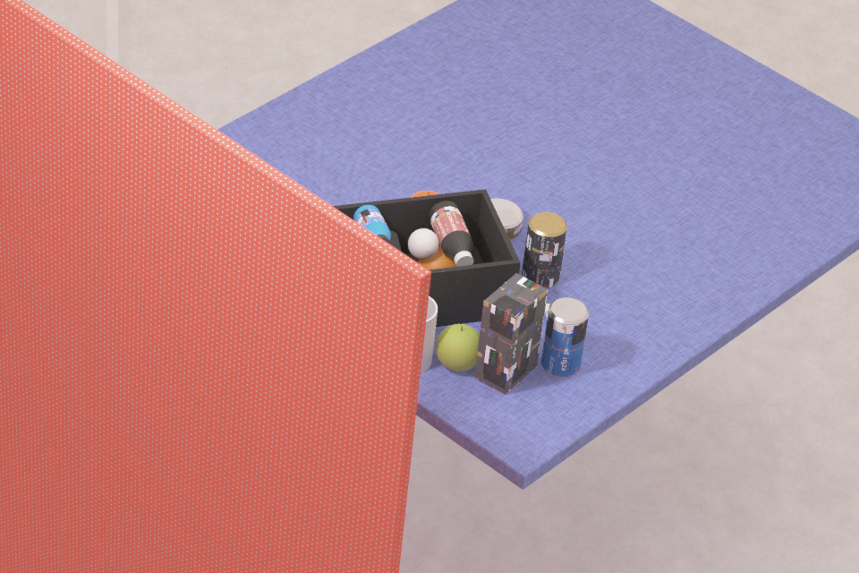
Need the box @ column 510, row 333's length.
It's 0.20 m long.
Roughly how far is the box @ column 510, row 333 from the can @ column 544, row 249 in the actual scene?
It comes to 0.28 m.
